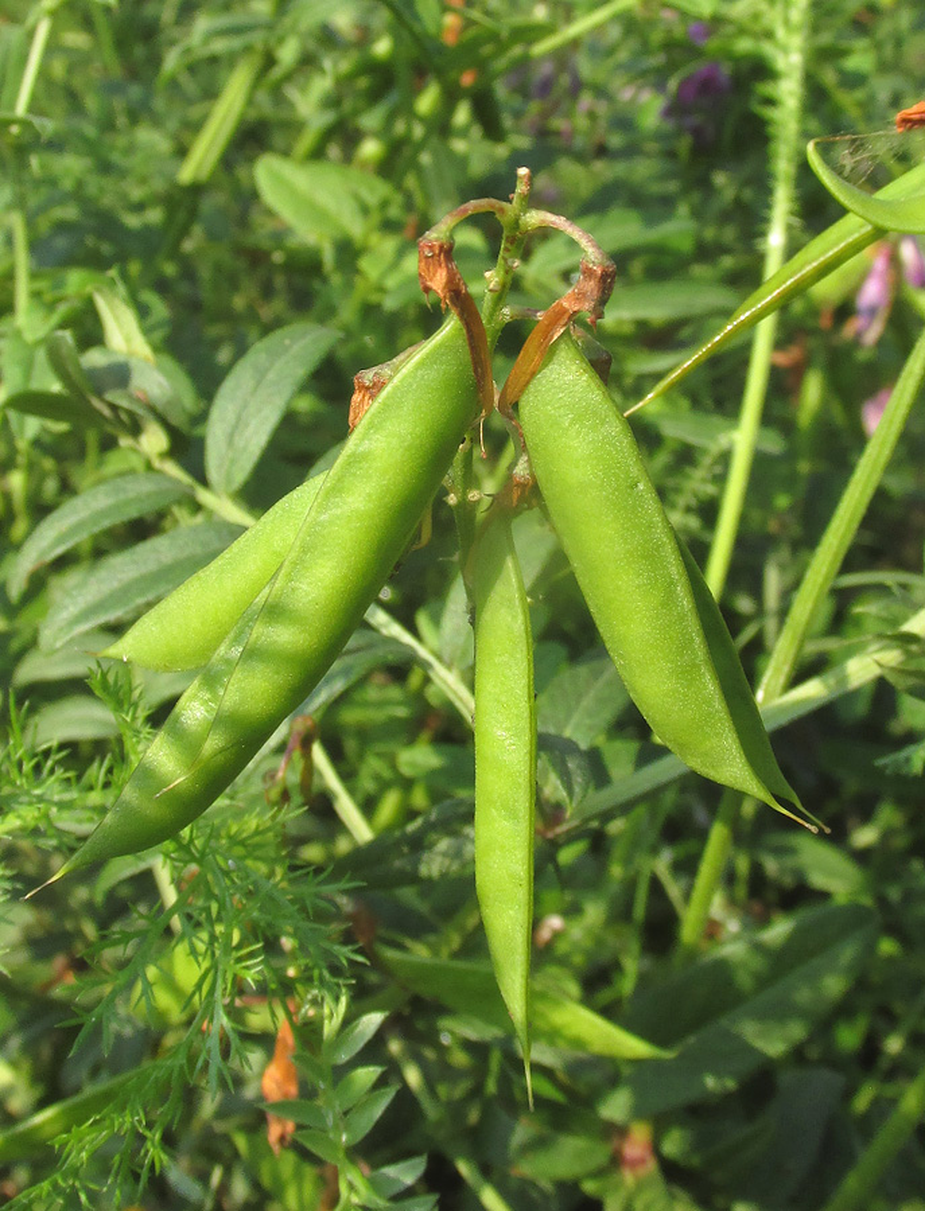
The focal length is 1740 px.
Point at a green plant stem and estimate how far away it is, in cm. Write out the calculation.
Location: (490, 330)
Edge pixels: (466, 588), (523, 168)
Span in the image = sqrt((523 - 466)^2 + (588 - 168)^2) = 424 px
Actual span: about 2.0 cm
Depth = focal length * actual span / span in the image = 1740 * 2.0 / 424 = 8.2 cm
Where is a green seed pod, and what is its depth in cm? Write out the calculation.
Location: (505, 766)
Edge pixels: (497, 507), (529, 1085)
Span in the image = sqrt((529 - 497)^2 + (1085 - 507)^2) = 579 px
Actual span: about 2.7 cm
Depth = focal length * actual span / span in the image = 1740 * 2.7 / 579 = 8.1 cm
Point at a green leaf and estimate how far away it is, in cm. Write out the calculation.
Location: (492, 1009)
Edge pixels: (379, 953), (659, 1055)
Span in the image = sqrt((659 - 379)^2 + (1055 - 953)^2) = 298 px
Actual span: about 1.8 cm
Depth = focal length * actual span / span in the image = 1740 * 1.8 / 298 = 10.5 cm
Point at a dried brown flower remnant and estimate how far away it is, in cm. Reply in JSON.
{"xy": [459, 306], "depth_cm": 7.9}
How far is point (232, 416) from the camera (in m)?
0.12
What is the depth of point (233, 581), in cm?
8.8
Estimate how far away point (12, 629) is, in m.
0.14
